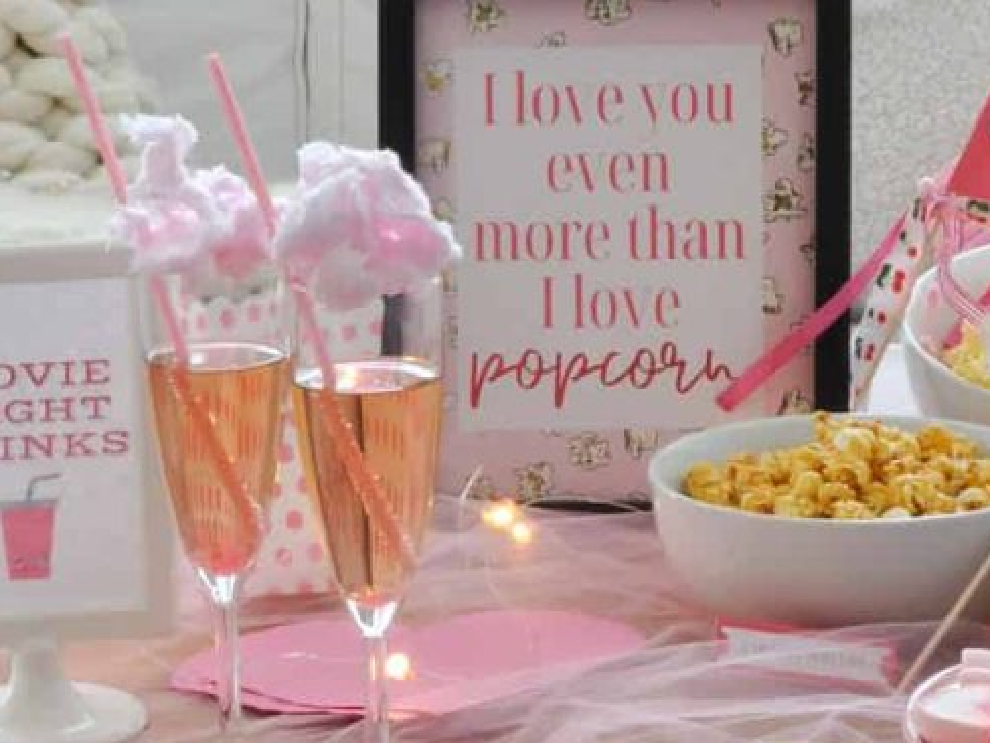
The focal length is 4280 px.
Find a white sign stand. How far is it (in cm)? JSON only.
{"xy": [19, 482], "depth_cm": 175.0}
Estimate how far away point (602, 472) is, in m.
2.092
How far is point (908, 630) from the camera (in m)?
1.886
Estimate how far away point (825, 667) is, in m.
1.844
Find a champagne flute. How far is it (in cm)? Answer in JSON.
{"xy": [221, 488], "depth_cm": 169.6}
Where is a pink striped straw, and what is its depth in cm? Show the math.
Pixel: (165, 310)
Endpoints: (65, 35), (256, 553)
Apparent size = √((256 − 65)² + (553 − 35)²) = 552 px
Real size ≈ 21.8 cm
Depth = focal length × real size / apparent size = 4280 × 21.8 / 552 = 169.0 cm
